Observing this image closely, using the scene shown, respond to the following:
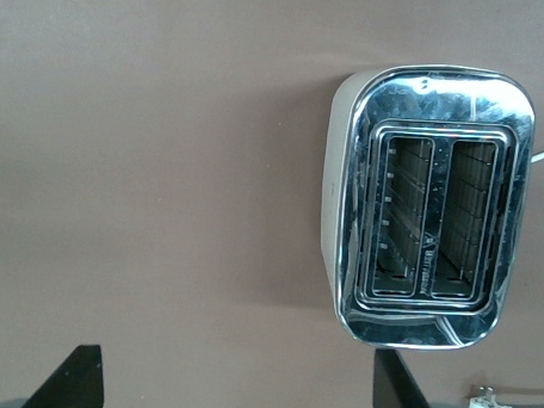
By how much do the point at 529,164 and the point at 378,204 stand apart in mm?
127

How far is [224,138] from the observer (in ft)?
1.814

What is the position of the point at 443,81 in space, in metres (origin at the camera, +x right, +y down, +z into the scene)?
(0.134, -0.096, 0.359)

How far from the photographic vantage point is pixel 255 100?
541 millimetres

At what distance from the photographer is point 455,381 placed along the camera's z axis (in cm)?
63.6

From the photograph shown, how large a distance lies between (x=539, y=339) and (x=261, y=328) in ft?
1.223

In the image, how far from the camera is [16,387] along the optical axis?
648 millimetres

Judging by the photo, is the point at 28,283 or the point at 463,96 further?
the point at 28,283

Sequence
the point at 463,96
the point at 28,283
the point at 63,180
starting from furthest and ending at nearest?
1. the point at 28,283
2. the point at 63,180
3. the point at 463,96

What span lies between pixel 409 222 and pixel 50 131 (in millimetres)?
428

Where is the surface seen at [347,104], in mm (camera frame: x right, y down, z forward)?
(66, -87, 399)

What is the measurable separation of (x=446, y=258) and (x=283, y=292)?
231mm

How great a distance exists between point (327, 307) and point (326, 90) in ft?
0.914

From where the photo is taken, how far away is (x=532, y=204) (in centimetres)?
57.0

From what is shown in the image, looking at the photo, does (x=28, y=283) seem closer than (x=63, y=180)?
No

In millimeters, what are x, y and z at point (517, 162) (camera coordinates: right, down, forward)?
(201, -34, 375)

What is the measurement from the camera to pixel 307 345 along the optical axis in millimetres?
625

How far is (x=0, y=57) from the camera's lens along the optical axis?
531mm

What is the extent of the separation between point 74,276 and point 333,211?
1.203 feet

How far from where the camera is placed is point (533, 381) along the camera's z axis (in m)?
0.635

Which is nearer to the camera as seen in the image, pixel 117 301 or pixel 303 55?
pixel 303 55

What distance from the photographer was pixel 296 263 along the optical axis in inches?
23.39

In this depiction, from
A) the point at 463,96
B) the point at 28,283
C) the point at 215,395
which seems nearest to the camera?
the point at 463,96
